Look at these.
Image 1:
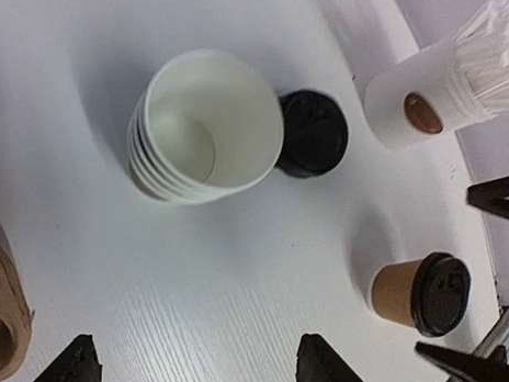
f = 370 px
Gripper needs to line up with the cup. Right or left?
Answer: right
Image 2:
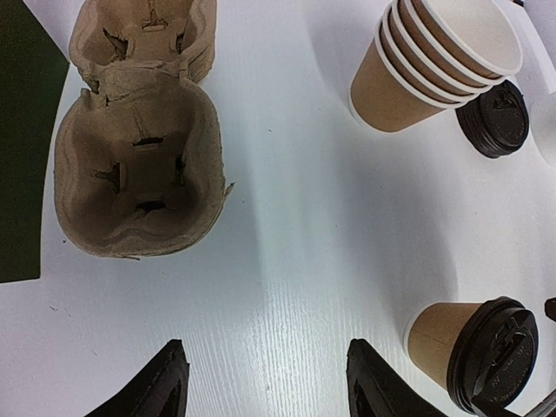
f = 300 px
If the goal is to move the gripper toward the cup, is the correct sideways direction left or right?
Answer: right
